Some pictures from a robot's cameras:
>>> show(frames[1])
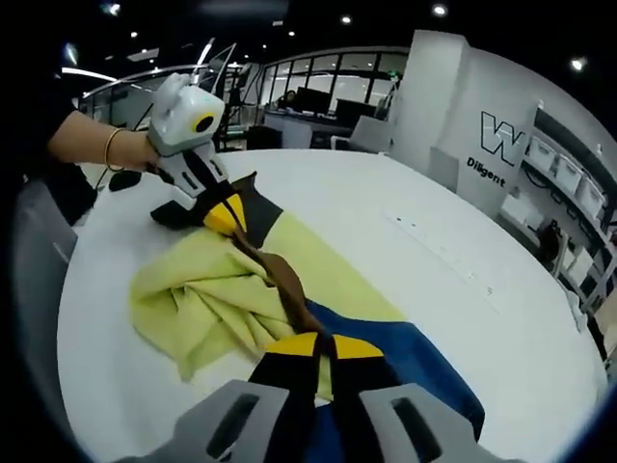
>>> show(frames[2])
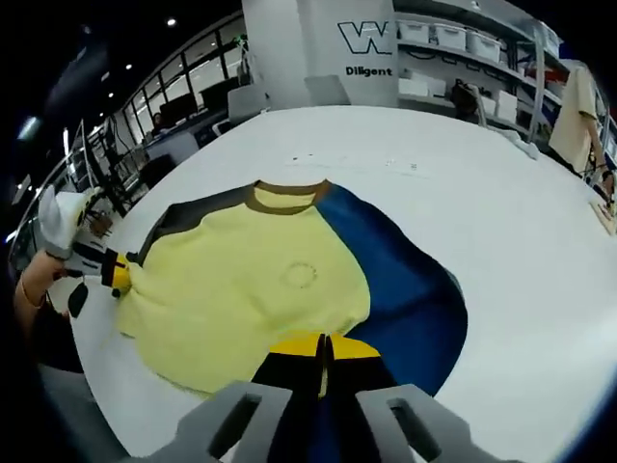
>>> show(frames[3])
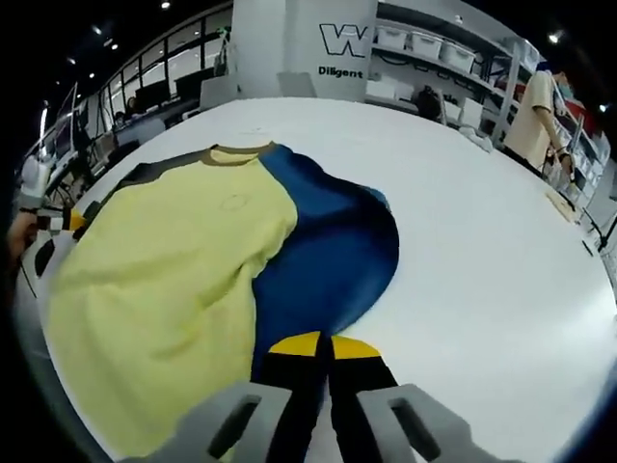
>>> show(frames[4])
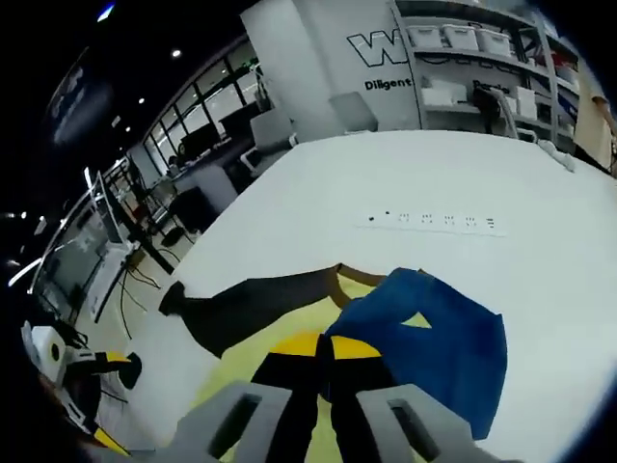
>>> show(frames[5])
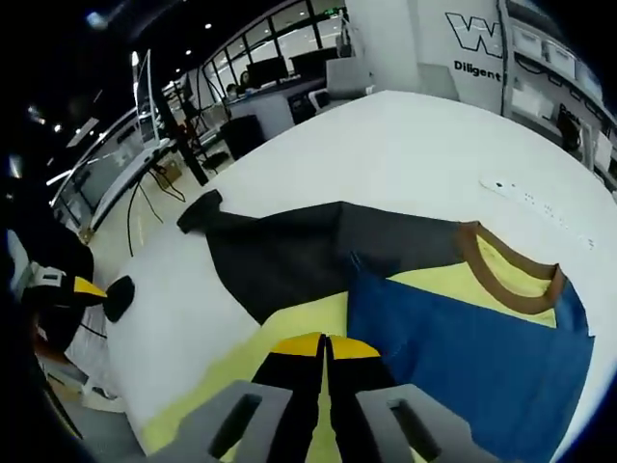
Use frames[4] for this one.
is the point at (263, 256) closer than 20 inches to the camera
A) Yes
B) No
A)
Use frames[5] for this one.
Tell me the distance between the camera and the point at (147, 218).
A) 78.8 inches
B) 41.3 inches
A)
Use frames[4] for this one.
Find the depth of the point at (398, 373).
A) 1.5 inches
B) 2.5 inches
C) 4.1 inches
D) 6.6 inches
D)
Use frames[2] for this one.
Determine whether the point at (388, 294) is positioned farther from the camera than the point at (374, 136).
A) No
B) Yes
A)
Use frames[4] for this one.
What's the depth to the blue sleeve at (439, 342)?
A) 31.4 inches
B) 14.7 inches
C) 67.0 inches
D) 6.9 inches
D)
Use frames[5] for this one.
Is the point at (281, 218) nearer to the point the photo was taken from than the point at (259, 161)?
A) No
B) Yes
B)
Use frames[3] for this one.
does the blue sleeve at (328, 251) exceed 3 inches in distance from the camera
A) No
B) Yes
B)
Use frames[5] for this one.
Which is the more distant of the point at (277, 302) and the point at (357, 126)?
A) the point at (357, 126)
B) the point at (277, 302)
A)
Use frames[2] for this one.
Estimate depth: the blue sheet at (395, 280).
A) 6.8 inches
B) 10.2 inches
A)
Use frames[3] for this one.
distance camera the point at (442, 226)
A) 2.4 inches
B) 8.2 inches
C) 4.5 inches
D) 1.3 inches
B)
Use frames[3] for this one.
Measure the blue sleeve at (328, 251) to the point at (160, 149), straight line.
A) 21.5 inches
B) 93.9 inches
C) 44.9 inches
A)
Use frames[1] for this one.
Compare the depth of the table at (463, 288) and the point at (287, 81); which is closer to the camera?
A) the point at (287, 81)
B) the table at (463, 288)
B)
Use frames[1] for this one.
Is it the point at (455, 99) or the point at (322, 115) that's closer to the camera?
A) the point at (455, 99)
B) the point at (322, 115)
A)
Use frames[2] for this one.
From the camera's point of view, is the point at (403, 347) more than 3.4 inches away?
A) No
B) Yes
B)
